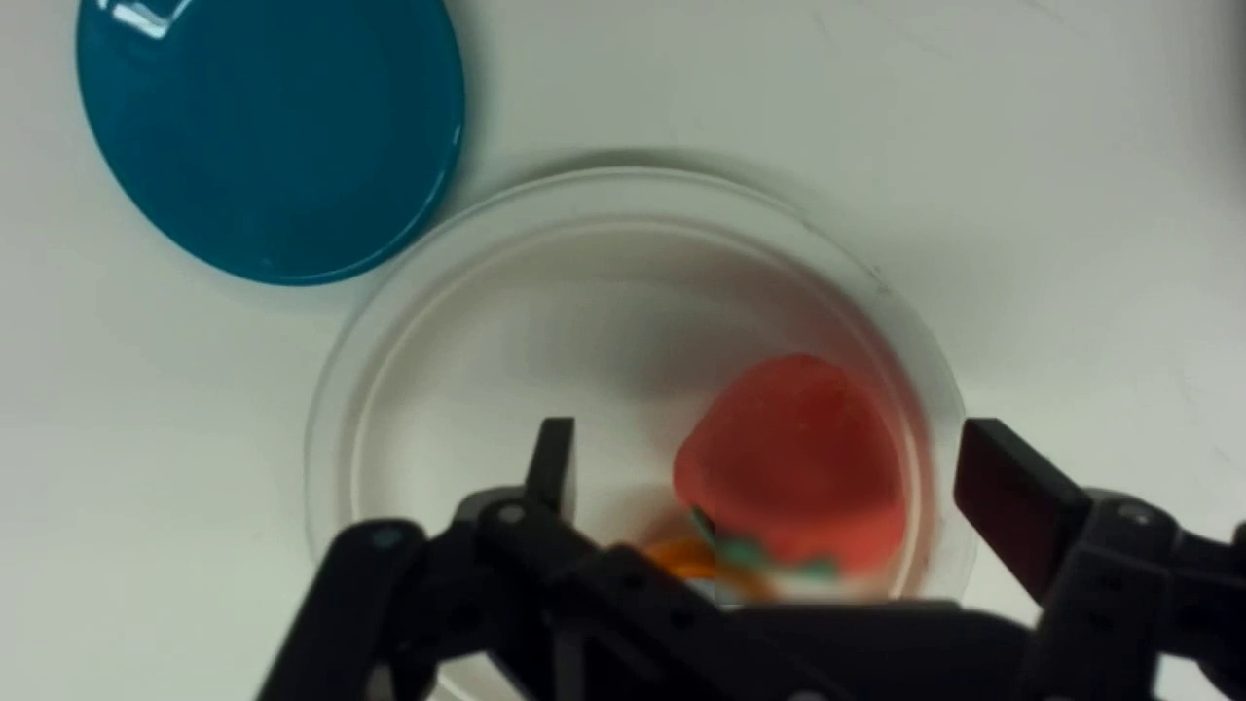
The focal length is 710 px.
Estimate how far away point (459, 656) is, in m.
0.117
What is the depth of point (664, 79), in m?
0.185
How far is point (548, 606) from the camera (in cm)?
9.7
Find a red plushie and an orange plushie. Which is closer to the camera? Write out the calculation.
Red plushie: at (792, 447), depth ≈ 16.4 cm
Orange plushie: at (686, 556), depth ≈ 19.6 cm
Comparison: 16.4 < 19.6
Closer to the camera: red plushie
